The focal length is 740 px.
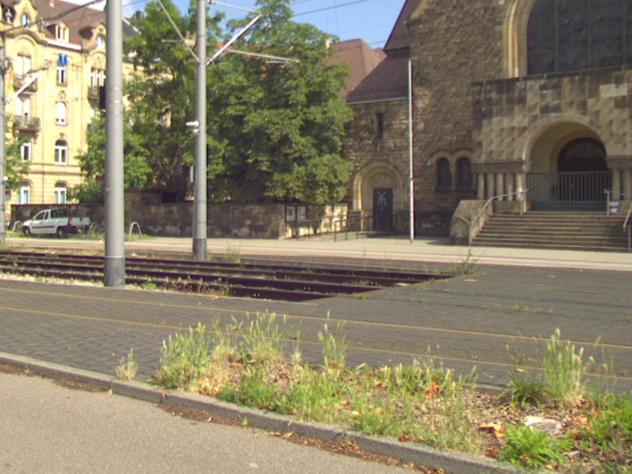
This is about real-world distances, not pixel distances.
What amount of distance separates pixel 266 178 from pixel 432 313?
26.5m

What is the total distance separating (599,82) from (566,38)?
5.61 meters

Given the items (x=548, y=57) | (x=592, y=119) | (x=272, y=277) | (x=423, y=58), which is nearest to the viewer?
(x=272, y=277)

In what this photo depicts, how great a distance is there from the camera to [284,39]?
3640 cm

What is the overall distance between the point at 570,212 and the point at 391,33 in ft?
62.5

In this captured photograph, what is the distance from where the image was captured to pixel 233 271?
53.4ft

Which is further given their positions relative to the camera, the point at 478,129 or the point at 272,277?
the point at 478,129

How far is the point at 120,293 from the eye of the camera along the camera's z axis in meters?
11.2

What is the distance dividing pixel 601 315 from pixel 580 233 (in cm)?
2173

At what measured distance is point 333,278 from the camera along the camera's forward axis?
49.1ft

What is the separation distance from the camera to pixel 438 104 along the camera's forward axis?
38.2 m

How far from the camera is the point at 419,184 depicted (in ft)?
128

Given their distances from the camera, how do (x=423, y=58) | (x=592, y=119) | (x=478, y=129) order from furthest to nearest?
(x=423, y=58) > (x=478, y=129) > (x=592, y=119)

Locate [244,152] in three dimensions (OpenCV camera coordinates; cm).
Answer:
(-356, -403, 3635)

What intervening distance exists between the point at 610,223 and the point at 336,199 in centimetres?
1215

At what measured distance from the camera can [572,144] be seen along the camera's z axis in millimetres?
34674

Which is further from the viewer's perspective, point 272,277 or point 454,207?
point 454,207

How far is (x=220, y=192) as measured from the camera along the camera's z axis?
120 ft

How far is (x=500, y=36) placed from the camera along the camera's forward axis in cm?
3650

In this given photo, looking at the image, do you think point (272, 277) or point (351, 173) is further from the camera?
point (351, 173)

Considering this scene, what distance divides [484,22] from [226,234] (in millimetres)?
15897

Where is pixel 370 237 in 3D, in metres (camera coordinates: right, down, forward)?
(2.52, -0.02, 37.32)

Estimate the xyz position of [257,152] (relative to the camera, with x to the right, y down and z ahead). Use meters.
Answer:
(-2.81, -3.90, 35.10)
